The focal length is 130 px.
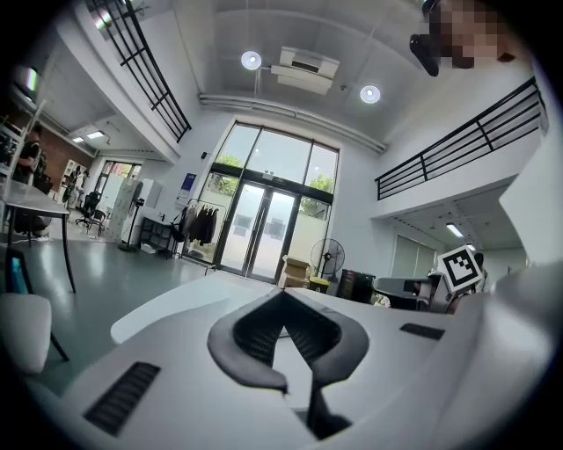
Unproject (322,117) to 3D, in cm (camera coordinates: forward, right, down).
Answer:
(320.1, 119.0, -316.2)

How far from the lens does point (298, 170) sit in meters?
3.61

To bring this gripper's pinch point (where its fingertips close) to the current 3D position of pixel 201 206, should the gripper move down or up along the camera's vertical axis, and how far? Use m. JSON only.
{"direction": "up", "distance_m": 0.491}

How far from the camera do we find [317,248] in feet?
10.97

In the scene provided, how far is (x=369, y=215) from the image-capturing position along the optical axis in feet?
11.09

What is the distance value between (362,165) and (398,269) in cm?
348.1

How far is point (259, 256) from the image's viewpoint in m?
3.19

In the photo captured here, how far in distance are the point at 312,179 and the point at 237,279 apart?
3240 mm

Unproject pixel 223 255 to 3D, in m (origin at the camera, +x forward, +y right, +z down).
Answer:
(3.080, -1.429, 0.764)

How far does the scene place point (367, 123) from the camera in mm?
3393

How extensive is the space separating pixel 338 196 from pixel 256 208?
2176 mm

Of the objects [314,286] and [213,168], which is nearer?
[314,286]

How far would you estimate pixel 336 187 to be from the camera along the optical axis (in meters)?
3.50

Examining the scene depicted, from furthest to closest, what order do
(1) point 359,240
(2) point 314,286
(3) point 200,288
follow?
(1) point 359,240
(2) point 314,286
(3) point 200,288

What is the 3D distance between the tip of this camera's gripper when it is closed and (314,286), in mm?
2570

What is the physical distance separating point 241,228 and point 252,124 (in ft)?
11.01

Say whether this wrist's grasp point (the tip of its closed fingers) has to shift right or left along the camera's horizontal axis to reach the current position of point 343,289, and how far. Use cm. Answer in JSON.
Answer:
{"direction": "right", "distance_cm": 132.8}

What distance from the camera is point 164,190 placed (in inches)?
108.31

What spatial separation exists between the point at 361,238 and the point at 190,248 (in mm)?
4606

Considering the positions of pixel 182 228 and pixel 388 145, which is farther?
pixel 388 145

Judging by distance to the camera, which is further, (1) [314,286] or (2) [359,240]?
(2) [359,240]

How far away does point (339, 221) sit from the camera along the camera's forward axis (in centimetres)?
324.3

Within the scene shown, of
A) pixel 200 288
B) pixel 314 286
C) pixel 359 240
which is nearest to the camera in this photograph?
pixel 200 288

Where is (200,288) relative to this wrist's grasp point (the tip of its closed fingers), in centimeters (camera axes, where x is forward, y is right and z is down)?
(38.4, -36.5, 22.8)

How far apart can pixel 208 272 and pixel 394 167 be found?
5512 millimetres

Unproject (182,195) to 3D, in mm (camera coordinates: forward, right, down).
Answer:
(2803, -2454, -715)

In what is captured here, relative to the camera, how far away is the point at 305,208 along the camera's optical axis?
11.424 feet
